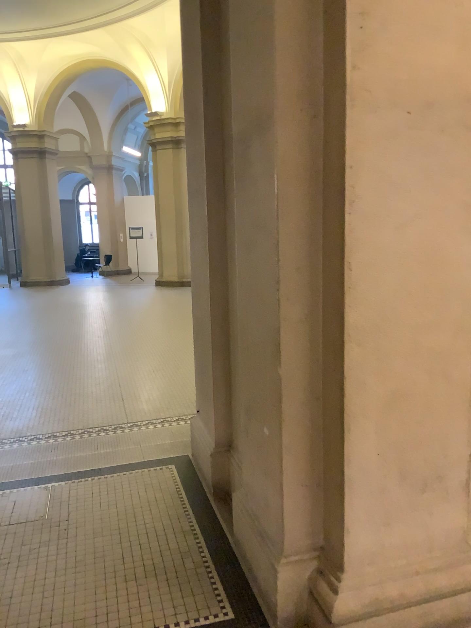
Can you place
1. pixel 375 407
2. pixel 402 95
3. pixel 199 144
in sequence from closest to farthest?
pixel 402 95 < pixel 375 407 < pixel 199 144

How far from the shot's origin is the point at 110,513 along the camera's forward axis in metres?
2.87

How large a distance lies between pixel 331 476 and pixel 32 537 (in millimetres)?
1626

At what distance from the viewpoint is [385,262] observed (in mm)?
1802

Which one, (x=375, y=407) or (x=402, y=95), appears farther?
(x=375, y=407)

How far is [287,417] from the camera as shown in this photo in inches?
78.4

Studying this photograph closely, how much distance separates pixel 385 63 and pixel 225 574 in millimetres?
2157

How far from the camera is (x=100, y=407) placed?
4484 millimetres

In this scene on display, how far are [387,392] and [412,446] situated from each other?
24cm

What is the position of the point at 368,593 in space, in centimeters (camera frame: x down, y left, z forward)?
(104, -49, 190)

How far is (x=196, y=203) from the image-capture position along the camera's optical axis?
2.99 m

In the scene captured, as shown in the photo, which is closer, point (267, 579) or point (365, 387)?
point (365, 387)

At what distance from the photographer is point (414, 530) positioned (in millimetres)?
1989

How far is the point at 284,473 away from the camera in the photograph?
6.64ft

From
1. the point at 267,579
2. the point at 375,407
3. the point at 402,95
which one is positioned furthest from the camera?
the point at 267,579

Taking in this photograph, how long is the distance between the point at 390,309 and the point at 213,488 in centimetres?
175

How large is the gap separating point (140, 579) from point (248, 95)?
2.12m

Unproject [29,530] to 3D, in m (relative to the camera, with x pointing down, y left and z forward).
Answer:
(1.16, 1.07, 2.72)

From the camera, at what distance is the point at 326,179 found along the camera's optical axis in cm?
187

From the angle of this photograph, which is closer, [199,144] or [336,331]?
[336,331]

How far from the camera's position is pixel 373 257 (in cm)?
179

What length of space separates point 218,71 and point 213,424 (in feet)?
6.51

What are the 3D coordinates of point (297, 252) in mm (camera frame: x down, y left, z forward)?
(-197, -226, 1889)
